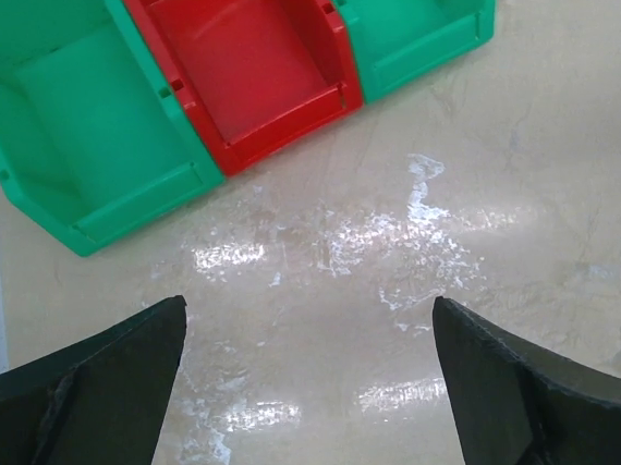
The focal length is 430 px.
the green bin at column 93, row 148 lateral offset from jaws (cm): 18 left
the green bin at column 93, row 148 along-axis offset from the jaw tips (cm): 20
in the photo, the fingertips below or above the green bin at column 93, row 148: below
